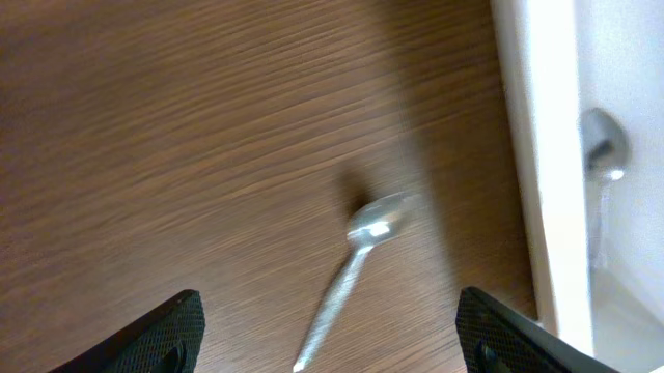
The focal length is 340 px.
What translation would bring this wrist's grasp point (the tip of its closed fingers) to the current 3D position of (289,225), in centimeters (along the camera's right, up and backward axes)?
(-2.2, 1.3, -8.5)

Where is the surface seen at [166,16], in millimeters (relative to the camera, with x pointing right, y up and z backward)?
(-70, 72, -141)

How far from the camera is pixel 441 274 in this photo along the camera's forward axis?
21.1 cm

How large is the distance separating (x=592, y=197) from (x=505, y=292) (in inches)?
3.21

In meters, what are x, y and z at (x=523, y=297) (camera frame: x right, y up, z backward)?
(0.132, -0.077, -0.232)

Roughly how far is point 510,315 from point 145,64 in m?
0.161

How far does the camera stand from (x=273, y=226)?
0.178 metres

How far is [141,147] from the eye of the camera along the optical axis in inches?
6.03

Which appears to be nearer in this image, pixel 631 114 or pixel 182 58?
pixel 182 58

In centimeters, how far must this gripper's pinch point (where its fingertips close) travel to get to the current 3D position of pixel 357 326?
12.6

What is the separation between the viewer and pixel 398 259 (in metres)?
0.201

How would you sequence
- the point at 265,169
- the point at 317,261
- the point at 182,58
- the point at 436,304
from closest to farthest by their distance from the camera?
the point at 182,58 → the point at 265,169 → the point at 317,261 → the point at 436,304

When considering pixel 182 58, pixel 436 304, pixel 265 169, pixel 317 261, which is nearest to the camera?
pixel 182 58

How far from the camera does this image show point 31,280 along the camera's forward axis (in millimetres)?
159

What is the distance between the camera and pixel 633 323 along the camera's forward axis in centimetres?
22.0

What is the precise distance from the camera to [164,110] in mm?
151

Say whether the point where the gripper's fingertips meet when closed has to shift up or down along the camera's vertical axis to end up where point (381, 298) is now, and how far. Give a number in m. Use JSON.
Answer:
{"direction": "down", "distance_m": 0.035}

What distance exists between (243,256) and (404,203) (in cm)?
9.3

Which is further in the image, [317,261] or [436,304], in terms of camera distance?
[436,304]

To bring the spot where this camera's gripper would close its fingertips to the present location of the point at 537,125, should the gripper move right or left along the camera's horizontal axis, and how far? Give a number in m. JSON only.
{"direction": "right", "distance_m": 0.085}

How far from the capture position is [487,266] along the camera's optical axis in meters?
0.217

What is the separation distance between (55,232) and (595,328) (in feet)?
1.066

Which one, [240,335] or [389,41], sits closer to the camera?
[389,41]

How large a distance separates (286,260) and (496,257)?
13.5cm

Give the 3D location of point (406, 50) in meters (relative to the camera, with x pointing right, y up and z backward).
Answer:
(0.036, 0.068, -0.166)

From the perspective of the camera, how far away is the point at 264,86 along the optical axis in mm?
157

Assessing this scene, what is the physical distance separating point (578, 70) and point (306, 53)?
5.87 inches
